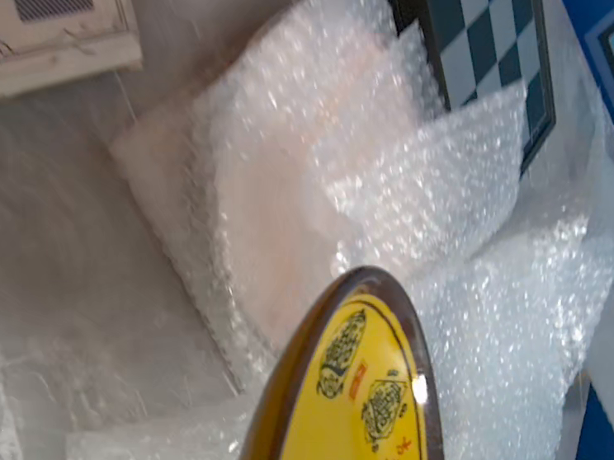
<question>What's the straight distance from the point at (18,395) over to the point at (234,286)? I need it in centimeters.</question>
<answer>about 9.7 cm</answer>
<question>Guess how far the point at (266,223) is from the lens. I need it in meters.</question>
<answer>about 0.240 m</answer>
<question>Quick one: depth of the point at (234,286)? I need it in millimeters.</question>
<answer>about 239 mm</answer>
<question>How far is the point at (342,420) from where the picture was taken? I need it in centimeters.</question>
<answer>about 14.9 cm</answer>
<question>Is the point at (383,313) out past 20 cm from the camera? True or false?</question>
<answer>false</answer>
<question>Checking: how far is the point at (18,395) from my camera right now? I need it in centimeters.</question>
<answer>about 18.9 cm</answer>
